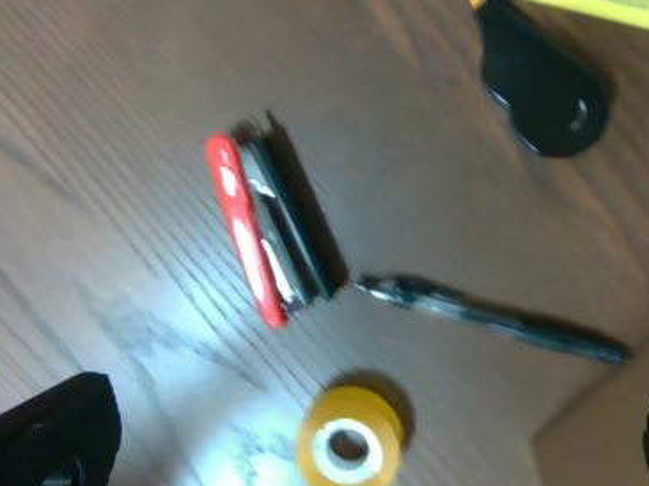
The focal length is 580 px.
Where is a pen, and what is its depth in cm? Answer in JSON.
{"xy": [405, 291], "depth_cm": 30.2}
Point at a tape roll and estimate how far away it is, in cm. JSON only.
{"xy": [350, 435], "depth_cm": 31.6}
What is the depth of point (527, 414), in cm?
30.6
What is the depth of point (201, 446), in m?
0.327
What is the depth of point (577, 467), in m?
0.259
